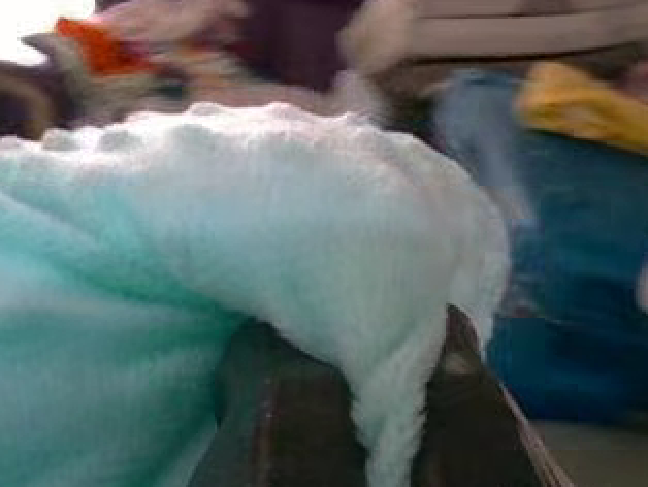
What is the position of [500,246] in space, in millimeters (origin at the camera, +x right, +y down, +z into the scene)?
(24, 0, 115)

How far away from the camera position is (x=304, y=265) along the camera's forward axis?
0.08 metres

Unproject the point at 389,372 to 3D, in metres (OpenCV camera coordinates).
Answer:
(0.005, 0.011, 0.070)

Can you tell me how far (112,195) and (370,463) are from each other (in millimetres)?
55

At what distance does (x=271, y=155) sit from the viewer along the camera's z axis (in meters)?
0.10

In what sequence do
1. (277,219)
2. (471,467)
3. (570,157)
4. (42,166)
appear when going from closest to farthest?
(471,467), (277,219), (42,166), (570,157)

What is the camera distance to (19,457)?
0.09 m

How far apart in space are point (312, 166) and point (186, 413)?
0.03 metres

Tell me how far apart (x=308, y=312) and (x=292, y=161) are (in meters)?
0.02

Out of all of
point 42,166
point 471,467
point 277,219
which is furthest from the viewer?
point 42,166

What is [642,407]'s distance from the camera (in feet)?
2.77

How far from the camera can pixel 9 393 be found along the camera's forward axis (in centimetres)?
9.1

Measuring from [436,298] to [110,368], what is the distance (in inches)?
1.57

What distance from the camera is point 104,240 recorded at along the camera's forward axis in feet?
0.34

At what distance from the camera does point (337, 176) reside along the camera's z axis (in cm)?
9.1

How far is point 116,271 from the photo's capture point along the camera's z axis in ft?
0.33

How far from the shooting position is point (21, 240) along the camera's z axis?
109mm

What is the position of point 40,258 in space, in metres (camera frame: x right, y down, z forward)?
(-0.037, 0.002, 0.106)

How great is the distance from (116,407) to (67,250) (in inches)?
0.89

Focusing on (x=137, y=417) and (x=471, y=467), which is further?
(x=137, y=417)

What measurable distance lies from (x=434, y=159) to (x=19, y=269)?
57mm

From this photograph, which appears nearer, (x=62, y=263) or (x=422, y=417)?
(x=422, y=417)
